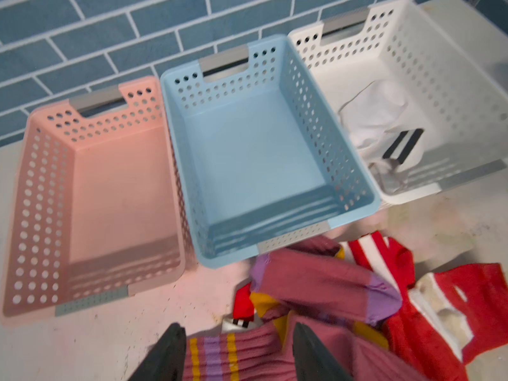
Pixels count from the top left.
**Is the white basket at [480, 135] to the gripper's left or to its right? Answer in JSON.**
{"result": "right"}

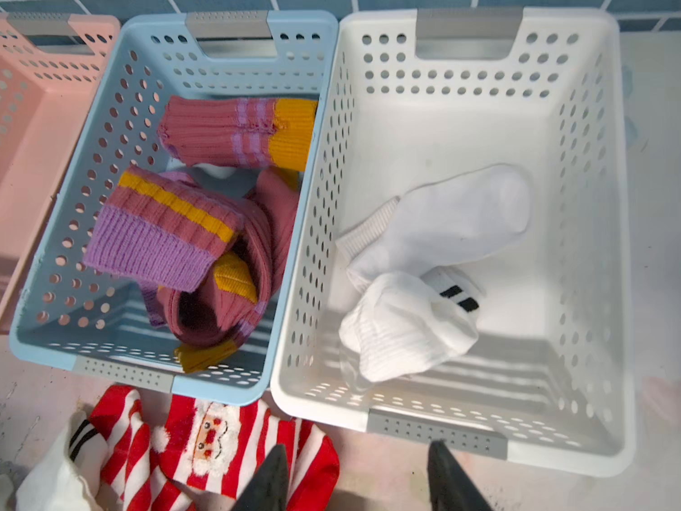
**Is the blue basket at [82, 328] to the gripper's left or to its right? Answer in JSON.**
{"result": "left"}

